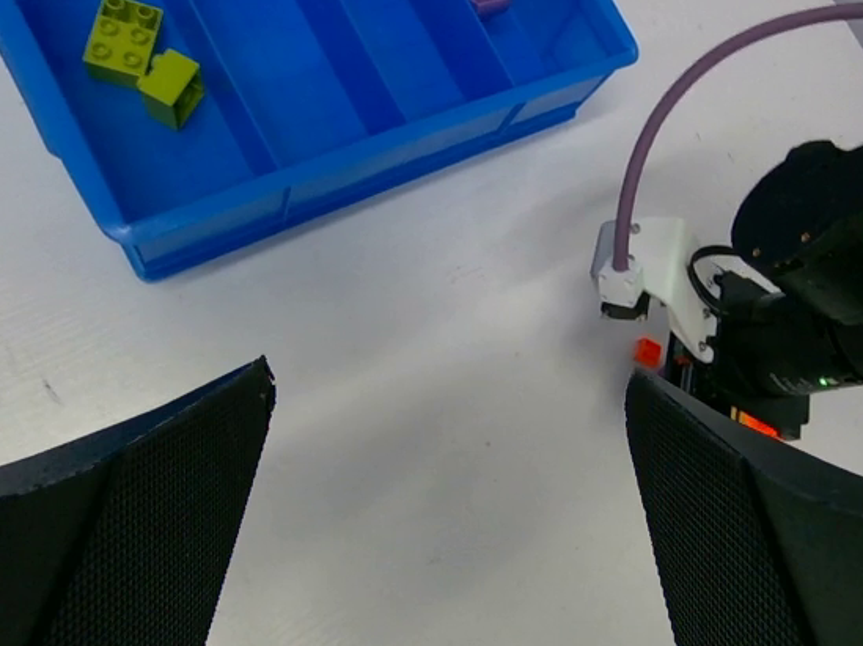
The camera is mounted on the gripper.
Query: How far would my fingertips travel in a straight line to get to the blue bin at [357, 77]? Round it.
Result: 30 centimetres in a straight line.
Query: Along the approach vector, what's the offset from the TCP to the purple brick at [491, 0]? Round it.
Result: 36 centimetres forward.
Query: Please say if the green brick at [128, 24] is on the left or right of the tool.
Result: For the green brick at [128, 24], it's left.
